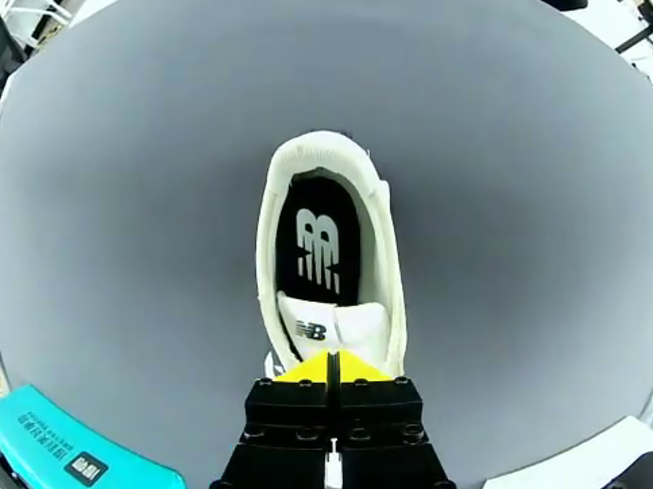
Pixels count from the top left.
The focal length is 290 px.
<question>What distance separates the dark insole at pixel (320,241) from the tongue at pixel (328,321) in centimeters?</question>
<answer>roughly 7.2 cm</answer>
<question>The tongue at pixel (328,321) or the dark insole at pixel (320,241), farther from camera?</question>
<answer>Looks like the dark insole.</answer>
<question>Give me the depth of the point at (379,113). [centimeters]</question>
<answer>Roughly 22.6 cm.</answer>
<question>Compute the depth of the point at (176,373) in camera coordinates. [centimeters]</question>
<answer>24.3 cm.</answer>
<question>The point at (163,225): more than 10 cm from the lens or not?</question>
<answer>Yes.</answer>
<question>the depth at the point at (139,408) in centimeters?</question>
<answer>24.8 cm.</answer>
